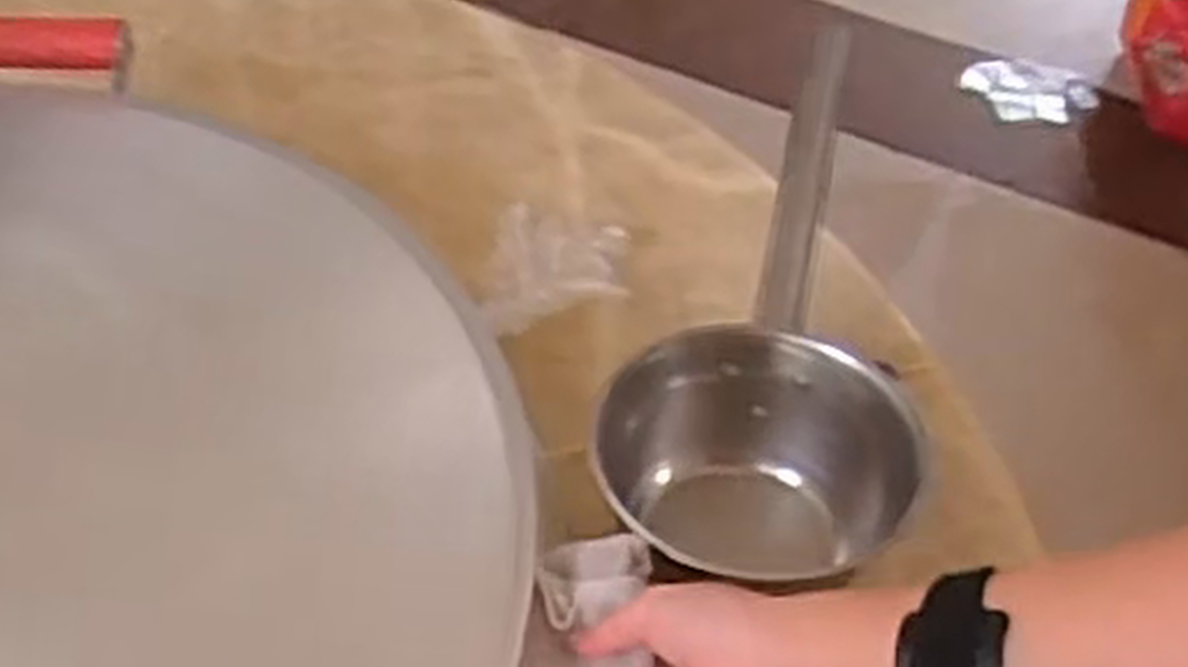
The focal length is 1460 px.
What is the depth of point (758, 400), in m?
0.732
